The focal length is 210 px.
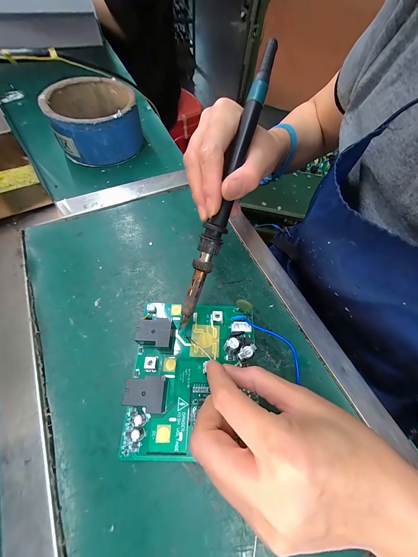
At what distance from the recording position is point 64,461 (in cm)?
16.4

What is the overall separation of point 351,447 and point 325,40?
1160mm

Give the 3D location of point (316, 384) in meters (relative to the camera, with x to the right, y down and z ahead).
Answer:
(0.101, 0.100, 0.200)

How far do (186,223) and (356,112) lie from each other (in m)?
0.213

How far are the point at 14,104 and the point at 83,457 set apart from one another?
55.9 centimetres

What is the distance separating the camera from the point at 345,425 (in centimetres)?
12.3

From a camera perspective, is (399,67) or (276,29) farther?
(276,29)

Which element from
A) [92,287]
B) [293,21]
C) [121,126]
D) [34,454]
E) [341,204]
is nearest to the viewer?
[341,204]

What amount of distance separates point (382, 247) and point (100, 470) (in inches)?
10.03

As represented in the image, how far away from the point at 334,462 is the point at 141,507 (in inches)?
5.79

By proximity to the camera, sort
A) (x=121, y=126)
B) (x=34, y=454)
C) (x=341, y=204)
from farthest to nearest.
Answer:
(x=121, y=126)
(x=34, y=454)
(x=341, y=204)

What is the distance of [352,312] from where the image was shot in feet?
0.706

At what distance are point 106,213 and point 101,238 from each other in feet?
0.122

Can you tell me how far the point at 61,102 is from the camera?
0.317 meters

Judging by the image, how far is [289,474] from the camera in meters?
0.095

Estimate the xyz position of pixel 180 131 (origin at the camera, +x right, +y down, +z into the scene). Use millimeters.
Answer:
(-133, -696, 1008)

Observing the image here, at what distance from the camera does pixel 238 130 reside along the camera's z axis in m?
0.169

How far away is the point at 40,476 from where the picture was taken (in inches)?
6.13

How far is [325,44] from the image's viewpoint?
748mm

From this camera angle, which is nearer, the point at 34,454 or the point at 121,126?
the point at 34,454

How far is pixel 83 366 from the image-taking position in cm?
19.8

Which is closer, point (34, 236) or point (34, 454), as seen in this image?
point (34, 454)

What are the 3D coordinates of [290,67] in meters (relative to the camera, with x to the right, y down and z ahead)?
(0.301, -0.777, 0.785)
